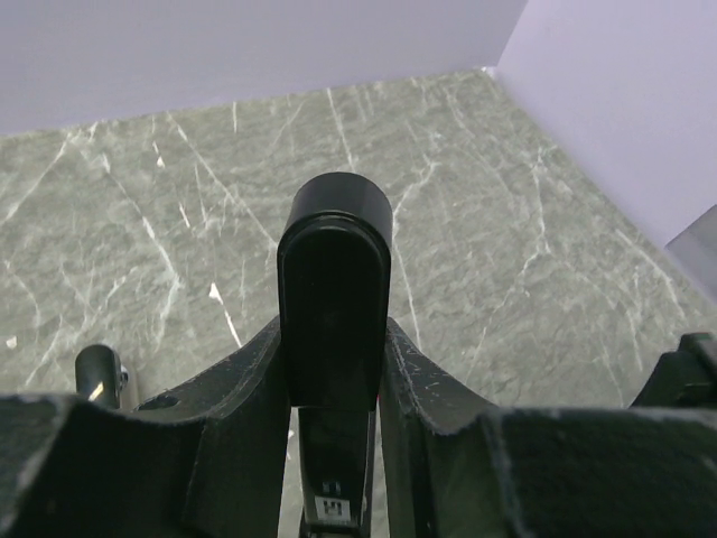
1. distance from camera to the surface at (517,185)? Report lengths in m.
0.650
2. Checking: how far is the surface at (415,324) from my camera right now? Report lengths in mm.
481
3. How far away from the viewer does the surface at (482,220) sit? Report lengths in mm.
593
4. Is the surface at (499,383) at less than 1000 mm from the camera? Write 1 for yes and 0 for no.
1
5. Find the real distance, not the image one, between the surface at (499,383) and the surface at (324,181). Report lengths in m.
0.408
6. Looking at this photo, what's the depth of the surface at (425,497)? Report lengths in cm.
3.0
